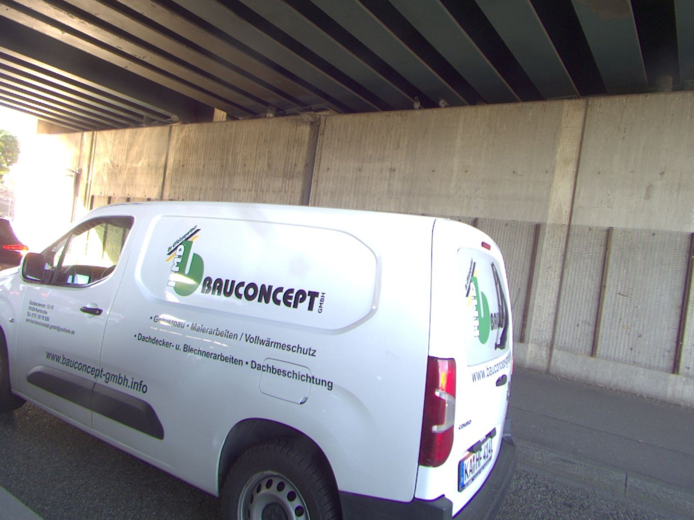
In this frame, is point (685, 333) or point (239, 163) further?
point (239, 163)

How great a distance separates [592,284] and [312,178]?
6.07m

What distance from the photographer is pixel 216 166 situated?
11.7 m

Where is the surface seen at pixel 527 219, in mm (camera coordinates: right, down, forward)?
(3127, -678, 7421)

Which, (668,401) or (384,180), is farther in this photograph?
(384,180)

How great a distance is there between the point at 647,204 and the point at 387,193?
4.45 meters

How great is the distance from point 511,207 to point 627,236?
5.98ft

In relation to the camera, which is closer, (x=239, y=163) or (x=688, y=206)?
(x=688, y=206)

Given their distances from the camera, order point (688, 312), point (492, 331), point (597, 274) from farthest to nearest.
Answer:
point (597, 274) → point (688, 312) → point (492, 331)

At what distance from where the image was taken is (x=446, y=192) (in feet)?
27.0

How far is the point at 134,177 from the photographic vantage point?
13608mm

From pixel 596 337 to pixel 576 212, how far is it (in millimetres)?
1957

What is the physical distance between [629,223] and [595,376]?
237cm

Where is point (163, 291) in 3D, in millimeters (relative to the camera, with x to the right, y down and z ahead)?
(-1078, 178, 2519)

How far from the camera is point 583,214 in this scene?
7.01 metres

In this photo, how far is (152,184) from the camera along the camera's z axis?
43.0 ft

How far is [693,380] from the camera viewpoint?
20.0 ft

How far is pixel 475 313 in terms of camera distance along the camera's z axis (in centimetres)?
195

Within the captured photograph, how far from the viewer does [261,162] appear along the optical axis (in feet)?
35.4

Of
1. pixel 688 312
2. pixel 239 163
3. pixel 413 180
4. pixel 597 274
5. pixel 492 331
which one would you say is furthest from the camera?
pixel 239 163

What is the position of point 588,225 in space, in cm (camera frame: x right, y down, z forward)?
(391, -53, 692)

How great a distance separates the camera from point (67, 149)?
15.9 metres

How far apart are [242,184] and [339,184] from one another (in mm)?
2985
